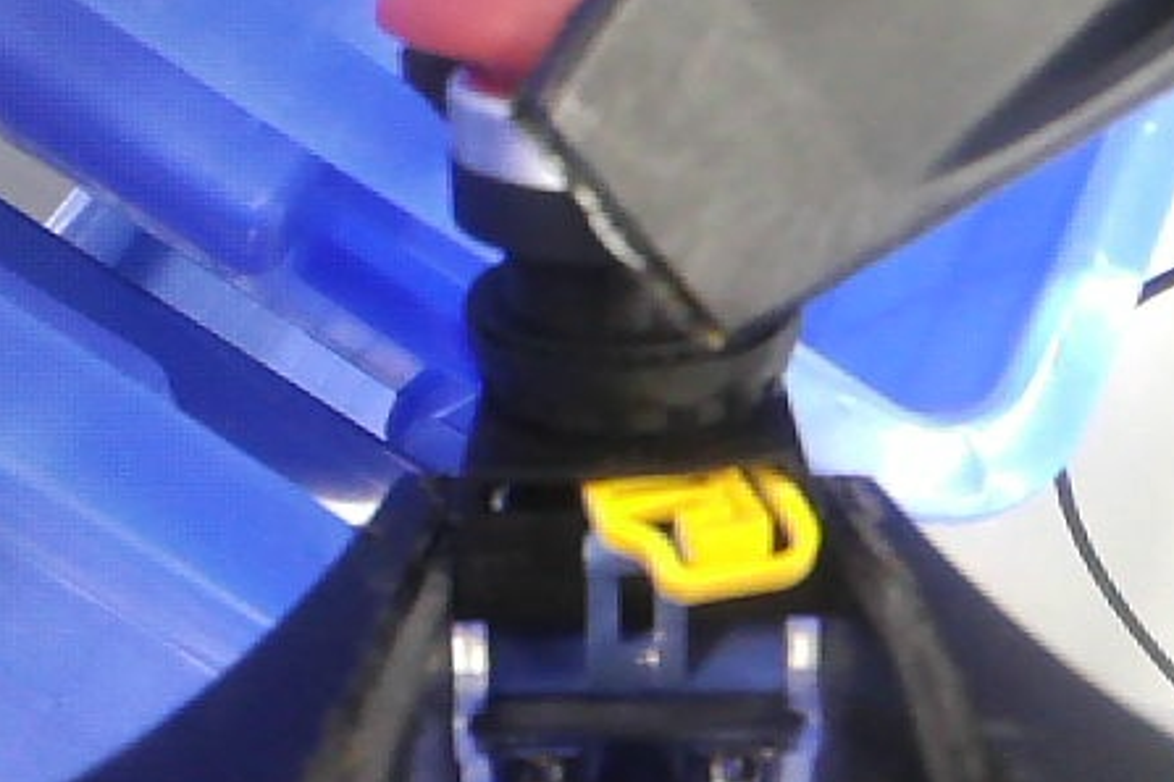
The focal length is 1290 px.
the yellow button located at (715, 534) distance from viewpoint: 10.4 cm
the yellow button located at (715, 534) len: 1.7 cm
